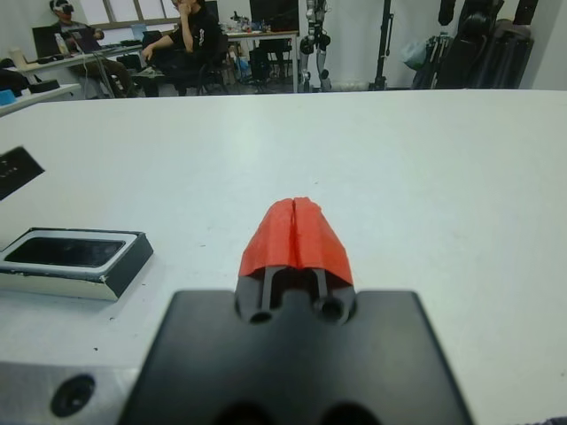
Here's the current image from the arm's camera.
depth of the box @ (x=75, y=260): 176 mm
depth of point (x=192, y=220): 241 mm
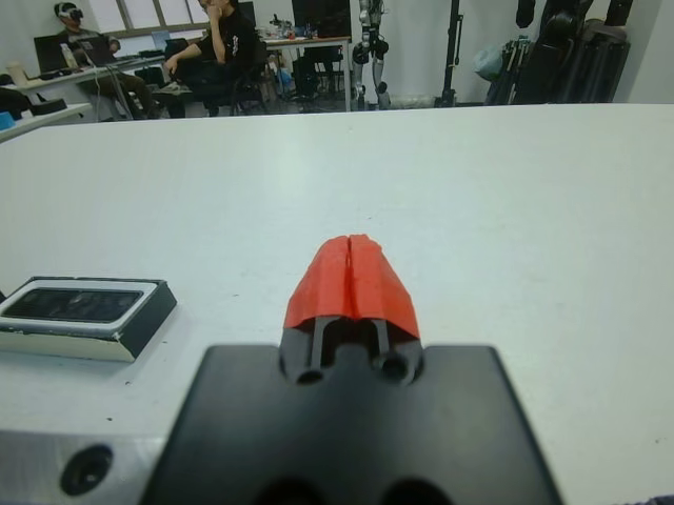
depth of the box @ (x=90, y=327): 169 mm
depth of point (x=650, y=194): 291 mm
